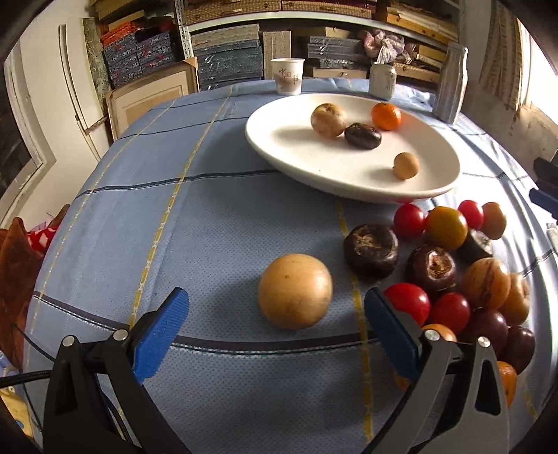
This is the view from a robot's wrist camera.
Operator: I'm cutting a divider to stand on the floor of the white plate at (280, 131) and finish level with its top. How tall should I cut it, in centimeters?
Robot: 3.1
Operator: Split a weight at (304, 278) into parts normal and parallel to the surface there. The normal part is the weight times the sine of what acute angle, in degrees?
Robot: 80
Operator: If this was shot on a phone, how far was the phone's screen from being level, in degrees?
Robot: 40
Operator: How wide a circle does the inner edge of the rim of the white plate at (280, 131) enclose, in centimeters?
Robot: 24.3
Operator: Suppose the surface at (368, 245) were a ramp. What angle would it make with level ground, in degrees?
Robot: 6
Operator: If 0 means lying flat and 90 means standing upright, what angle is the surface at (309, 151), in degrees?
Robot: 2
